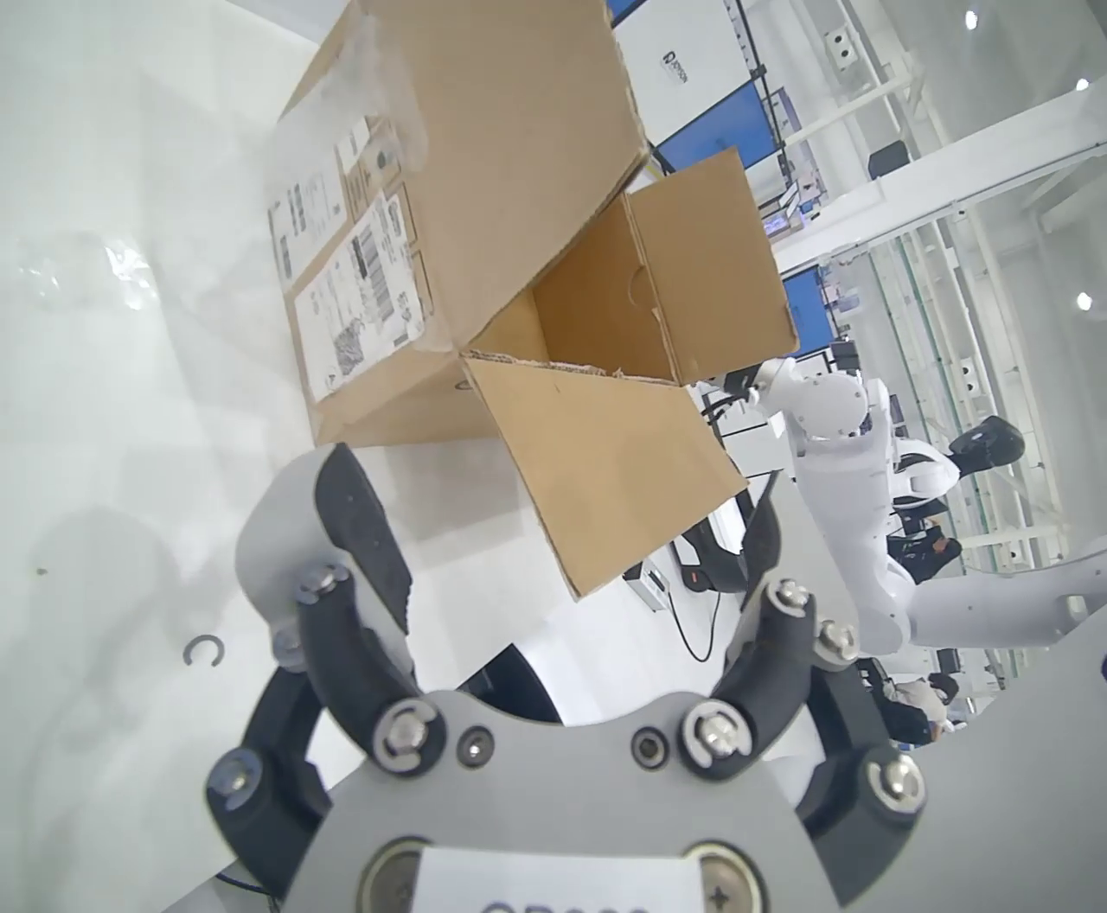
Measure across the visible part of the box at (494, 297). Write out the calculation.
True size ≈ 42.2 cm
Edges: (285, 297), (784, 297)
Apparent size = 784 − 285 = 499 px
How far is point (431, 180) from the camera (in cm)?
18.2
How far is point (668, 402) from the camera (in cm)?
36.0
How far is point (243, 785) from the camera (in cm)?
6.1
